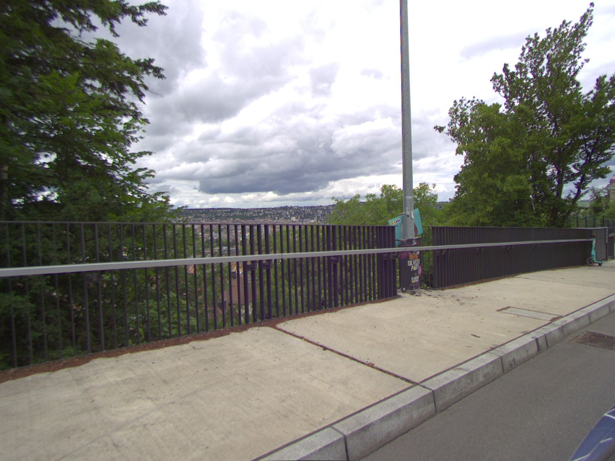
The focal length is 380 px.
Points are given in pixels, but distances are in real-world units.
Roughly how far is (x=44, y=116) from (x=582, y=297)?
1148cm

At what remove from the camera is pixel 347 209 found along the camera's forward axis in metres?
36.6

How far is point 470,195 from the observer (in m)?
17.0

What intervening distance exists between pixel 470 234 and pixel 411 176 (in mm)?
2532

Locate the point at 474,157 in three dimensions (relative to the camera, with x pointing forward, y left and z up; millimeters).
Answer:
(13579, -5967, 2505)

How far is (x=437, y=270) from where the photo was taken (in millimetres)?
8067

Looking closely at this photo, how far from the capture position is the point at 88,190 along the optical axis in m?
7.24

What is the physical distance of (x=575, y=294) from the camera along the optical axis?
7.50 metres

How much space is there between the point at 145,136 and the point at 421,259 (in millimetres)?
8400

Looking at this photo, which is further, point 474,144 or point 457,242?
point 474,144

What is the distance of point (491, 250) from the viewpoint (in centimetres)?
966

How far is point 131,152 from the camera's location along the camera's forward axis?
9.52m

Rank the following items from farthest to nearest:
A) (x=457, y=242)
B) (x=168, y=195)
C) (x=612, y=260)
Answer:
1. (x=612, y=260)
2. (x=168, y=195)
3. (x=457, y=242)

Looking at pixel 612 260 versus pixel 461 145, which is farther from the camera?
pixel 612 260

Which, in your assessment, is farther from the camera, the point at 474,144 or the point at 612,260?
the point at 612,260

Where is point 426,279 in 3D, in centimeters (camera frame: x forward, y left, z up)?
(815, -253, -100)

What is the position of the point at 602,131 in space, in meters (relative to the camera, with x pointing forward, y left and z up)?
(13.65, -10.63, 3.44)

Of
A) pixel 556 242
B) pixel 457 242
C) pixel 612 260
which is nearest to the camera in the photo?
pixel 457 242

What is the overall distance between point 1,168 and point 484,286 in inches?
372

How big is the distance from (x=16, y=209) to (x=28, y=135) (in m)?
2.48

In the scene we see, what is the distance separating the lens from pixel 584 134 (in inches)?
549

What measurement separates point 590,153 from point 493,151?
4207mm

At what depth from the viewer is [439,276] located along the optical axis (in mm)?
8130
